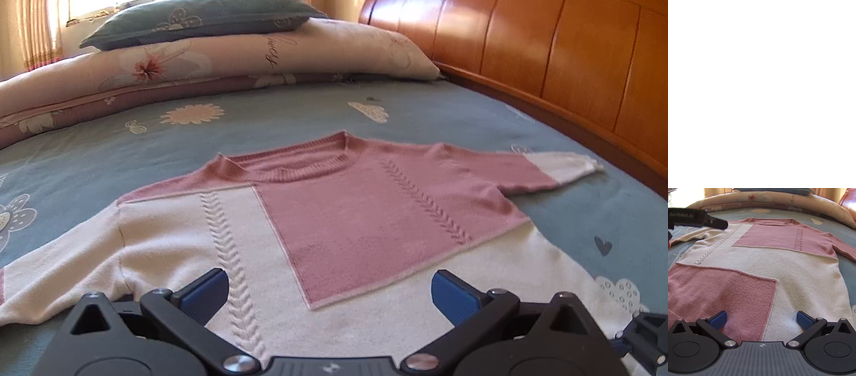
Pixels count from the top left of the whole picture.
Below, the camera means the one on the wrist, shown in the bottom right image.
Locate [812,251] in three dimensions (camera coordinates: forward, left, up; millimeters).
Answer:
(242, -127, 78)

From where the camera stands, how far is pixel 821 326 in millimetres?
72

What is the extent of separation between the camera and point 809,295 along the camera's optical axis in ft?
0.524

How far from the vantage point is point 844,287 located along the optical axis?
162mm

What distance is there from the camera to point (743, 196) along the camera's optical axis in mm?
698

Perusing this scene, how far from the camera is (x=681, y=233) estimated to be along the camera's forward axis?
0.479 m

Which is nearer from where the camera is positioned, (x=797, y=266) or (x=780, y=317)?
(x=780, y=317)

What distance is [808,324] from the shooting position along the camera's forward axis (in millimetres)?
96

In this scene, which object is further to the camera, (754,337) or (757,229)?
(757,229)

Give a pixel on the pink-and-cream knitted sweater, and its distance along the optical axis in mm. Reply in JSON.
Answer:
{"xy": [760, 260], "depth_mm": 224}

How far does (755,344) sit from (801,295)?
0.127 m

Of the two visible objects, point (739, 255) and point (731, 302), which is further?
point (739, 255)

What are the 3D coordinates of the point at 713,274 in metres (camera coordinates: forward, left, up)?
(0.198, 0.097, 0.015)

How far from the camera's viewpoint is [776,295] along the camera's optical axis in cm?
16.5

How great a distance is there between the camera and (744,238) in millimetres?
310

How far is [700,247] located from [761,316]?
290mm

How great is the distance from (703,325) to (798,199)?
92.6cm

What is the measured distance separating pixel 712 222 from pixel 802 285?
176mm
